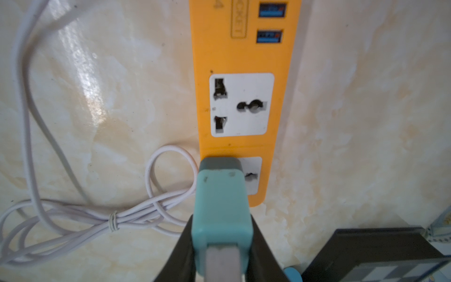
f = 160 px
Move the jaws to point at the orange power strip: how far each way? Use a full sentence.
Aligning the claw with the orange power strip in the gripper's frame takes 0.9 centimetres to the right and 9.4 centimetres up.
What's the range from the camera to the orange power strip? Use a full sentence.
The depth of the orange power strip is 6.9 centimetres.
